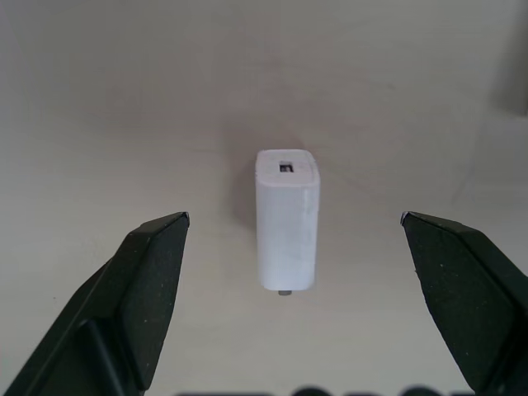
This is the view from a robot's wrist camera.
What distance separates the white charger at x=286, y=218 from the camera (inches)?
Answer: 4.6 in
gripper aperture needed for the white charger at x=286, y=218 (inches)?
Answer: 0.9 in
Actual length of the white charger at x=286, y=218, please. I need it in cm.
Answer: 5.8 cm
